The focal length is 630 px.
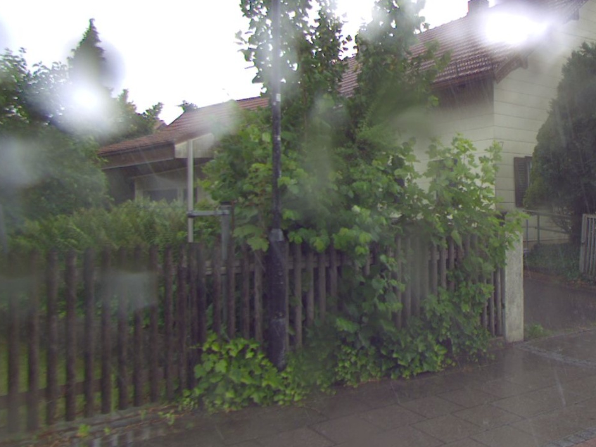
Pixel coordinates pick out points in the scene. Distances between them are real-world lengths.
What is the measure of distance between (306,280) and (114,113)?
3199 cm

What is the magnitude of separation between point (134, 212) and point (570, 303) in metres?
5.61

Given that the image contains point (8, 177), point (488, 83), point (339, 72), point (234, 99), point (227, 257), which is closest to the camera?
point (227, 257)

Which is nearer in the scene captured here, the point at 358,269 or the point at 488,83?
the point at 358,269

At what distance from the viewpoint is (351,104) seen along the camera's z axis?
5672mm

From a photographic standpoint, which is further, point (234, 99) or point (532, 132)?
point (532, 132)

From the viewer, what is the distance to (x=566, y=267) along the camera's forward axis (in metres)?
10.3

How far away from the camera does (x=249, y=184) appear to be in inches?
196

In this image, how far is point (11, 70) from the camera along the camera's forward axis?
32.3 ft

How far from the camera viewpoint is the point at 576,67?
30.9 ft

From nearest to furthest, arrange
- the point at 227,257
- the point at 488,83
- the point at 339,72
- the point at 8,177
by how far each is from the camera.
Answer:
the point at 227,257
the point at 339,72
the point at 8,177
the point at 488,83

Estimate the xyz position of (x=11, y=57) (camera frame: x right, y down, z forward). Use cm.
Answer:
(-435, -249, 1060)

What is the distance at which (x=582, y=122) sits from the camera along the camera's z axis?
9605 mm

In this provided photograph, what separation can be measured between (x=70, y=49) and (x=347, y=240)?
116 ft

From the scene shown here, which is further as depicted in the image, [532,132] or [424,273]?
[532,132]

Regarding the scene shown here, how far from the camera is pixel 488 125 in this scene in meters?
13.1

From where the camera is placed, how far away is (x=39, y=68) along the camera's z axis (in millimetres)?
10676

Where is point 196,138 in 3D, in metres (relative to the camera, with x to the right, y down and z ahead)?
(-0.70, -0.58, 4.61)

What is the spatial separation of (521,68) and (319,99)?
9.00 meters

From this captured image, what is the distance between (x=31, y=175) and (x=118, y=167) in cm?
1857

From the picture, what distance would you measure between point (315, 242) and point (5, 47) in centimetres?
817

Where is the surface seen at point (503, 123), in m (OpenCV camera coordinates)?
(4.42, -2.07, 13.04)

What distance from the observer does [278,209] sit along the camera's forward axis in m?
4.81
